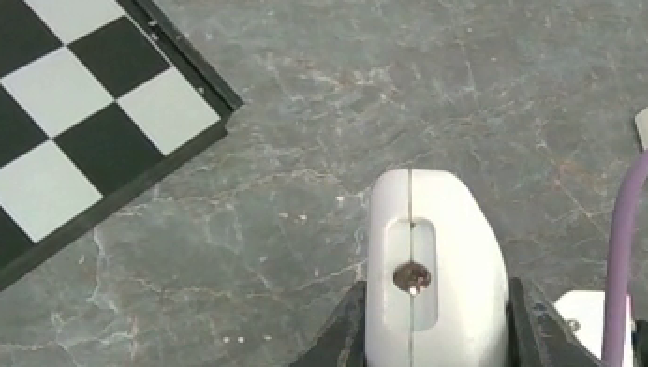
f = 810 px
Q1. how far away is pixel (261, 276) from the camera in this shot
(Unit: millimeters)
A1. Approximately 436 millimeters

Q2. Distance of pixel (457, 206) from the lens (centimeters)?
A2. Approximately 11.8 centimeters

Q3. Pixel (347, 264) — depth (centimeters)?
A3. Approximately 45.5 centimeters

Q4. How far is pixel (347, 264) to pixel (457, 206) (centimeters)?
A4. Approximately 34.0 centimeters

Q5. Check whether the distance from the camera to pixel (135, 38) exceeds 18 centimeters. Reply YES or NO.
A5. YES

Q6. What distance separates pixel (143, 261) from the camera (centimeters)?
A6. Approximately 41.9 centimeters

